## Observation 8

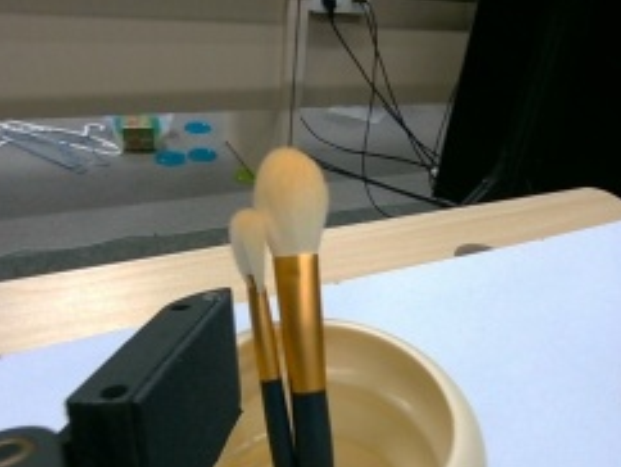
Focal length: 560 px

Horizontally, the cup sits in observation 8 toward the right.
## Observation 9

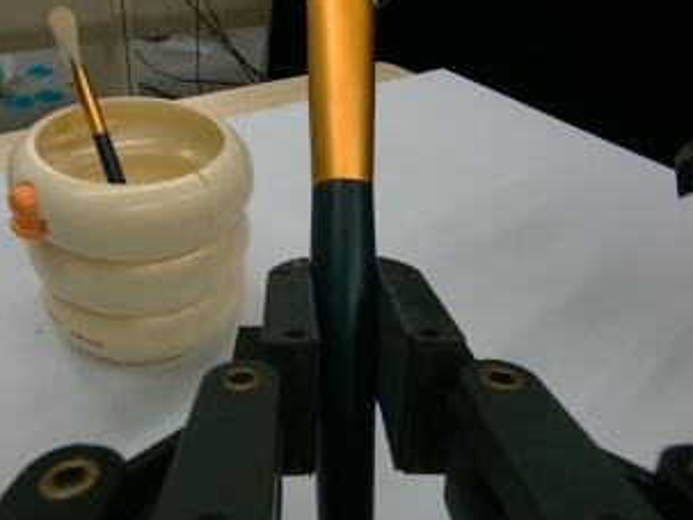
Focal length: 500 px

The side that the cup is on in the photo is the left.
